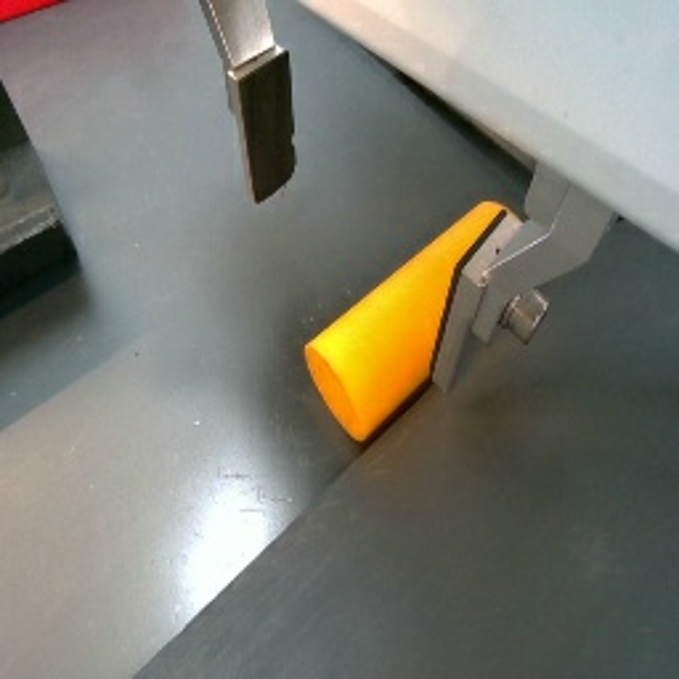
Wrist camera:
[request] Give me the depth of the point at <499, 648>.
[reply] Looks like 73 mm.
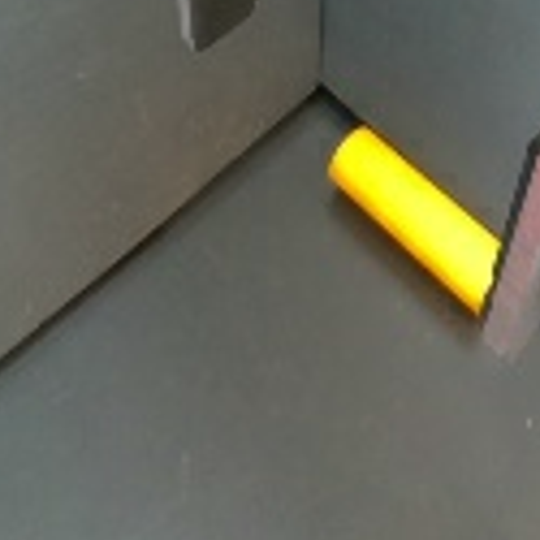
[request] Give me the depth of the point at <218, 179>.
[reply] Looks like 386 mm.
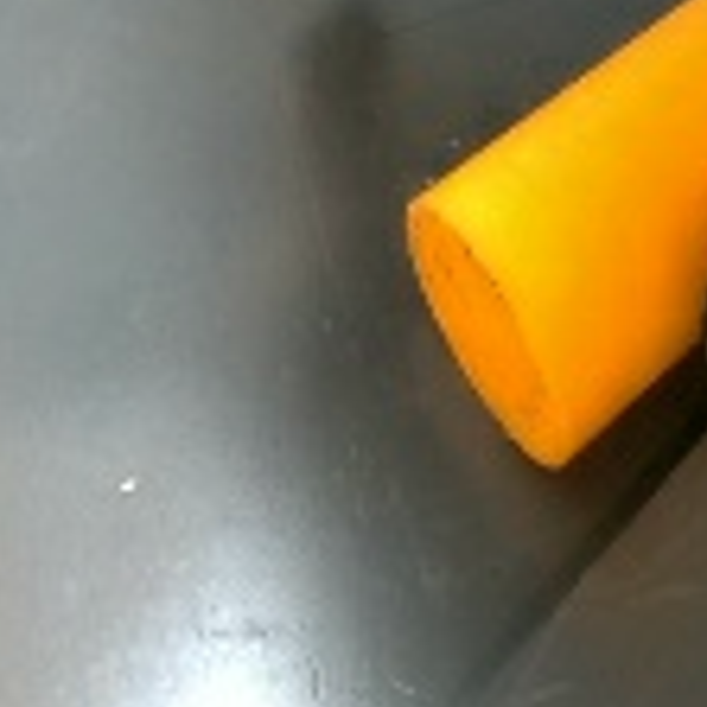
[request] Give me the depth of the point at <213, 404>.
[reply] Looks like 143 mm.
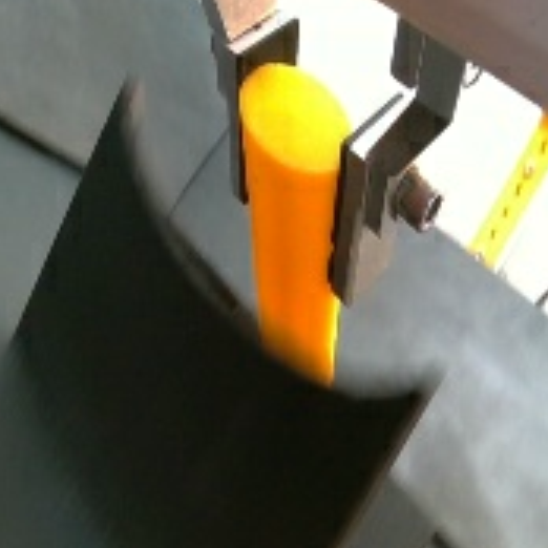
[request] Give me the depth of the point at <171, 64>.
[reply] Looks like 488 mm.
